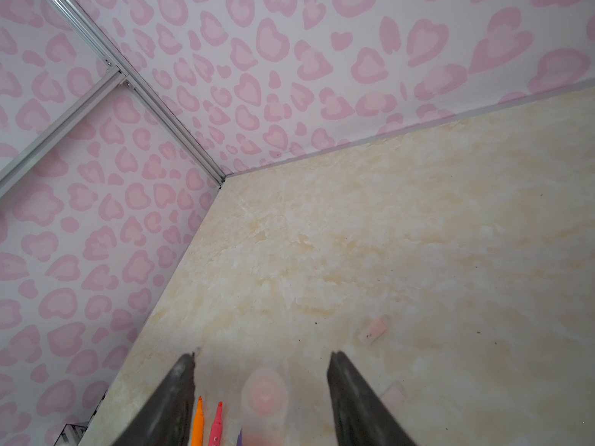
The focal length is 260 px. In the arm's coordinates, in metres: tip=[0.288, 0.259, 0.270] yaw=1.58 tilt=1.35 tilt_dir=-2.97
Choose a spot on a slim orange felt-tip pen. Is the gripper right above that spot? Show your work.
Slim orange felt-tip pen: at (197, 435)
Going straight down, the gripper lands: below the image
Offset right in the image ≈ -0.285 m
Offset up in the image ≈ 0.045 m
Image right, in the arm's axes = (cos(yaw), sin(yaw)) = (cos(1.58), sin(1.58)) = (-0.009, 1.000)
Image up, in the arm's axes = (-sin(yaw), cos(yaw)) = (-1.000, -0.009)
Move = offset right * image right + offset up * image up = -0.285 * (-0.009, 1.000) + 0.045 * (-1.000, -0.009) = (-0.042, -0.285) m
Goal = tip + move = (0.288, 0.259) + (-0.042, -0.285) = (0.246, -0.026) m
Length of the move = sqrt((-0.042)^2 + (-0.285)^2) = 0.288 m
Lined up (within 0.02 m)? 0.288 >= 0.02, so no
